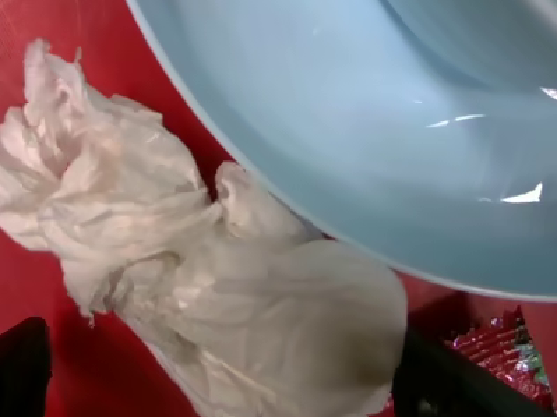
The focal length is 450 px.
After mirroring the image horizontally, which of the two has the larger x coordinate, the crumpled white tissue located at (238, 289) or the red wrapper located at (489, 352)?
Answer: the crumpled white tissue
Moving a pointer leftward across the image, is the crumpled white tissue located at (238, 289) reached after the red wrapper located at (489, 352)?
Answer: yes
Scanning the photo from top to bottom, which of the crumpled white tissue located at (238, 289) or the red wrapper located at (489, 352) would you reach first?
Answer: the crumpled white tissue
